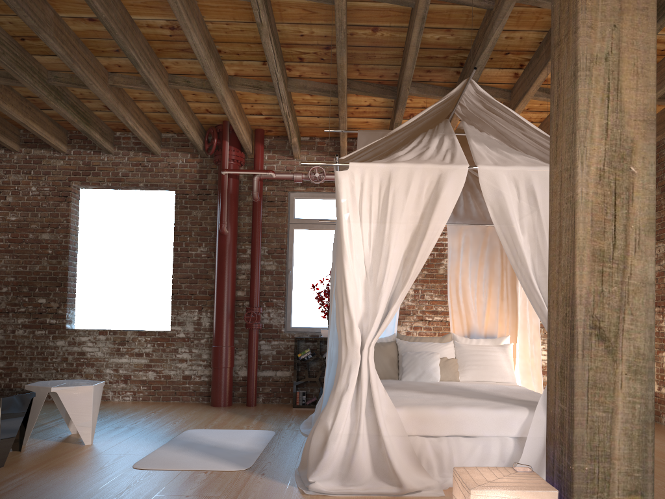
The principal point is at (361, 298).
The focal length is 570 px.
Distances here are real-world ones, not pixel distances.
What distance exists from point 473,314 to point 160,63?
391 centimetres

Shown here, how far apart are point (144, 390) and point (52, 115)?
345 centimetres

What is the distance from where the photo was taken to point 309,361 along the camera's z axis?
6873 mm

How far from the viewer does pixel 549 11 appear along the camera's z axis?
4.49 meters

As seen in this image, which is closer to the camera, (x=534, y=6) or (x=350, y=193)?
(x=350, y=193)

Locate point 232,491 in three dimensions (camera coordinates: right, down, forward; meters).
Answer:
(-0.79, 1.19, 3.54)

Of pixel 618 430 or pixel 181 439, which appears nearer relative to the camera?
pixel 618 430

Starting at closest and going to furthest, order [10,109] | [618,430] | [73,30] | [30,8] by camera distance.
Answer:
[618,430]
[30,8]
[73,30]
[10,109]

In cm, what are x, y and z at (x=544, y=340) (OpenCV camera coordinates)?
(232, 52, 724)

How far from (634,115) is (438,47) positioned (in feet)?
11.2

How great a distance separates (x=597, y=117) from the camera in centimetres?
204

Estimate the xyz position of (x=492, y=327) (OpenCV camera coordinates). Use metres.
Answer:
(1.37, 0.29, 5.94)

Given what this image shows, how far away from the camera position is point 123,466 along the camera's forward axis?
4.06 metres

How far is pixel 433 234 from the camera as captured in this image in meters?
3.73

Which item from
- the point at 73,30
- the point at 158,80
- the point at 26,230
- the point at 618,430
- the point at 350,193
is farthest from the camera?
the point at 26,230

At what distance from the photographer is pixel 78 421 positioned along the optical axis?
4.68m

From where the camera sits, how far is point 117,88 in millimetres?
5858

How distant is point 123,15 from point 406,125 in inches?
100.0

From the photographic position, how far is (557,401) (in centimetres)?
216

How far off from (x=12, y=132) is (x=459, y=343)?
19.6ft

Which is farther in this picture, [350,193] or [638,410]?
[350,193]

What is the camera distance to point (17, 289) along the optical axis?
7.13 meters

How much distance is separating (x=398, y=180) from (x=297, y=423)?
310 centimetres
